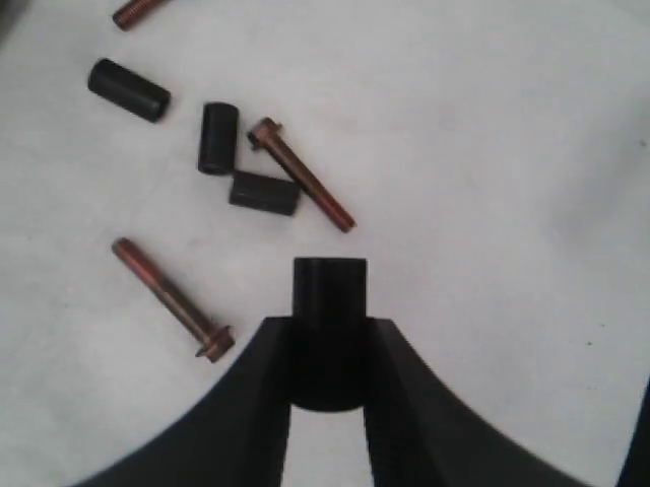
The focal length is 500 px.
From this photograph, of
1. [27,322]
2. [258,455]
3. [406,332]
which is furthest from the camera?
[406,332]

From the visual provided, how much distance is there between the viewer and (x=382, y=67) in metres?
0.26

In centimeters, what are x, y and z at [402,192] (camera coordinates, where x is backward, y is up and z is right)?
(-26.0, 1.5, 4.0)

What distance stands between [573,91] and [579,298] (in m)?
0.12

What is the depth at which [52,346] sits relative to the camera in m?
0.21

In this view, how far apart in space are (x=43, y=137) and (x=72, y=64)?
0.04m

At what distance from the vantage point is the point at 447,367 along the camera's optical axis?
0.843 ft

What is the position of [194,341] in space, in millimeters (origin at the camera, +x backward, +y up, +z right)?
(-229, -54, -60)

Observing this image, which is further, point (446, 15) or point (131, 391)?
point (446, 15)

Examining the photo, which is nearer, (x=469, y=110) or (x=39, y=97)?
(x=39, y=97)

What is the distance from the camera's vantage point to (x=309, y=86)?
0.25 m

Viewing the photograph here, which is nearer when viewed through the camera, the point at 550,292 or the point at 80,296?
the point at 80,296

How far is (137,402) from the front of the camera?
221 millimetres

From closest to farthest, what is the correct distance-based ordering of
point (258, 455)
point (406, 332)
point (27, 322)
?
1. point (258, 455)
2. point (27, 322)
3. point (406, 332)

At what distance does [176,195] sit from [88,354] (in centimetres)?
7.8

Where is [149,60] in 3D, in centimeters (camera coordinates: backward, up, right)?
(-23.4, 7.5, -8.2)

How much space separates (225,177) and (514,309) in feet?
0.55

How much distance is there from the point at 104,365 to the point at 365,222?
0.14 m

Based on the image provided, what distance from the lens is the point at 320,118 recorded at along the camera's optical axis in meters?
0.25

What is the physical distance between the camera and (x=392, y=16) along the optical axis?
0.27m

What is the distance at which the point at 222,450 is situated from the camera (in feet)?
0.21

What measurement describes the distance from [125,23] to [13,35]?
0.05m

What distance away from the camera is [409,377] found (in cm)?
8.8
